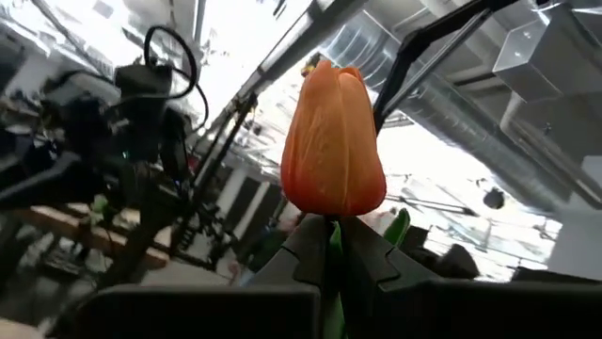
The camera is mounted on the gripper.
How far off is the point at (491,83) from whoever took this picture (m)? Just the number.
2.40
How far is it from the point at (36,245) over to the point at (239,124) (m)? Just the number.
1.70
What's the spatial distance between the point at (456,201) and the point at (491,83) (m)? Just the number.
1.91
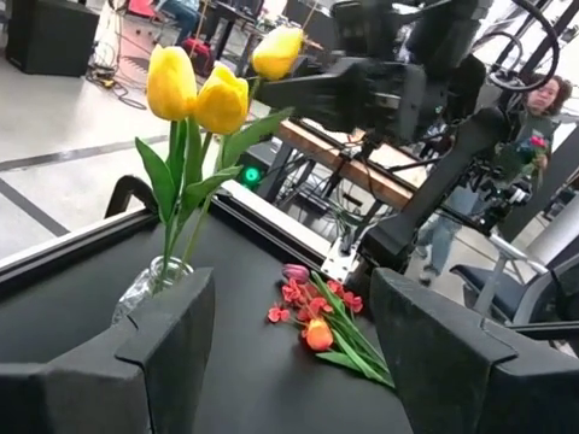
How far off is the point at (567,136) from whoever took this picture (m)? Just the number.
4.72
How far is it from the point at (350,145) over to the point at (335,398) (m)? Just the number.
1.42
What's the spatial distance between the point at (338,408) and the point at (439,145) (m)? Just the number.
0.43
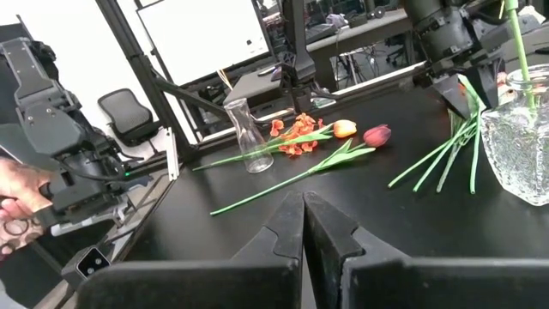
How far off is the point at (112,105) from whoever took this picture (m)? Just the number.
3.47
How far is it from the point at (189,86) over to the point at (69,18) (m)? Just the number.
1.47
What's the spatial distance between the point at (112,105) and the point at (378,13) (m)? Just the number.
3.44
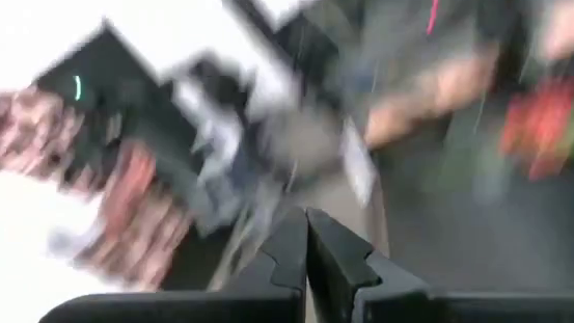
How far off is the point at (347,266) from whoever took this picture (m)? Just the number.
0.07
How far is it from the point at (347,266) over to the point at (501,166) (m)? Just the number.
0.67
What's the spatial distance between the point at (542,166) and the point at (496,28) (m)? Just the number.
0.31
